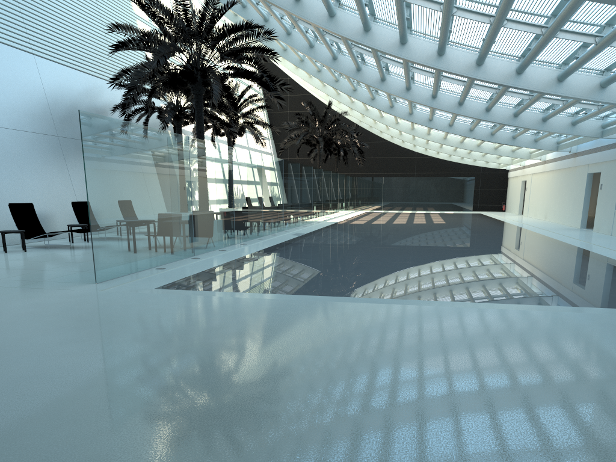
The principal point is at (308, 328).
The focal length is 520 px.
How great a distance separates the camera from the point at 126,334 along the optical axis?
555 cm

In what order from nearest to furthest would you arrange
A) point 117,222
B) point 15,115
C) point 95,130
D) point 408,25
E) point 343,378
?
1. point 343,378
2. point 95,130
3. point 117,222
4. point 408,25
5. point 15,115

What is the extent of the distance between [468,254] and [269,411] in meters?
10.7

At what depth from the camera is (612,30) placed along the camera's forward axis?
29.0 feet

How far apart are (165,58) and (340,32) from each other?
4.34m

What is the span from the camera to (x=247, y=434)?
128 inches

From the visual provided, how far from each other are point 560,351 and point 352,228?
1790cm

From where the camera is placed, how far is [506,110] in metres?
18.1

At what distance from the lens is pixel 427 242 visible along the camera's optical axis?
53.4 feet

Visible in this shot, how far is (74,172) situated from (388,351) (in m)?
16.4

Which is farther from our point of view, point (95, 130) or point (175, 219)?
point (175, 219)

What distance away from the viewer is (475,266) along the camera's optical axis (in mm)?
11114

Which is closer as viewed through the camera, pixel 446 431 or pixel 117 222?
pixel 446 431

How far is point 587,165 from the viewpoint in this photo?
859 inches

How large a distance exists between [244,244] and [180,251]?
369 cm

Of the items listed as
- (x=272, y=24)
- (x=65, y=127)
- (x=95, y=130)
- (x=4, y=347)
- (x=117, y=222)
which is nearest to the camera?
(x=4, y=347)

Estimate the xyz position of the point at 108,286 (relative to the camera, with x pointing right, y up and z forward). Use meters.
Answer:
(-3.16, 0.67, 8.32)

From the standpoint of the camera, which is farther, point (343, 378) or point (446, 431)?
point (343, 378)

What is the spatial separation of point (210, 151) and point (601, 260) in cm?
961

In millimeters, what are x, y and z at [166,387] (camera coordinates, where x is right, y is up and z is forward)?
(-1095, -452, 4053)

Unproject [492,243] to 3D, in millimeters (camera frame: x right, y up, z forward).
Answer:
(5615, 2578, 15972)

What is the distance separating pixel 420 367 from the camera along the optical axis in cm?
453

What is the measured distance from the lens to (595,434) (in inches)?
129
